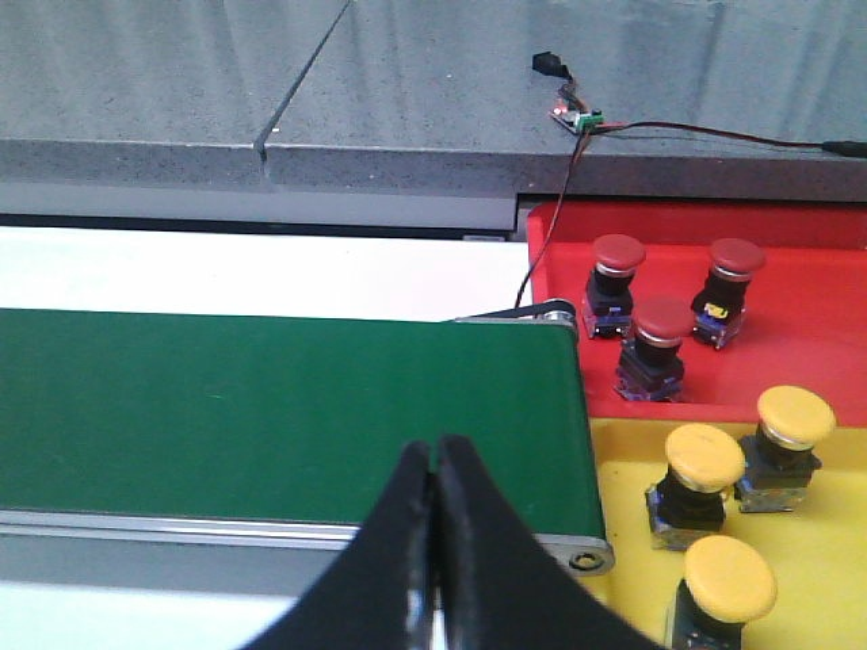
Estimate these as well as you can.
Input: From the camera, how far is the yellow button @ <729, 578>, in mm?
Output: Approximately 287 millimetres.
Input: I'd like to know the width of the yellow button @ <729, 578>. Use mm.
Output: Approximately 37 millimetres.
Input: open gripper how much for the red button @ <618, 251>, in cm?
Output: Approximately 3.5 centimetres.
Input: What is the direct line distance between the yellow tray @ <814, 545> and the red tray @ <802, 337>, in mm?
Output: Approximately 181 millimetres.
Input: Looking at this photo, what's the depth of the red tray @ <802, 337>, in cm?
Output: Approximately 50.7 centimetres.
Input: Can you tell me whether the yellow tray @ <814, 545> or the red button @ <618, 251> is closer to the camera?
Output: The yellow tray.
